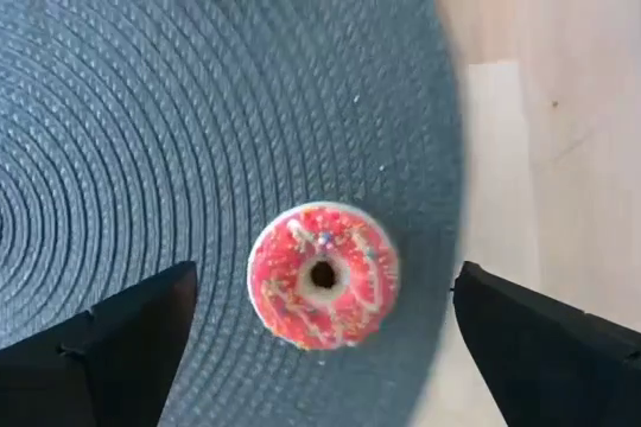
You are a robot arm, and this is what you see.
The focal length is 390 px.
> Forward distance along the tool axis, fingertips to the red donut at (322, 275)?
0.8 cm
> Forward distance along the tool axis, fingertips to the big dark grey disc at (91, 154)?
4.2 cm
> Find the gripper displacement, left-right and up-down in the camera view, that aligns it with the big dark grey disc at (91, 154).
8.4 cm left and 2.9 cm up
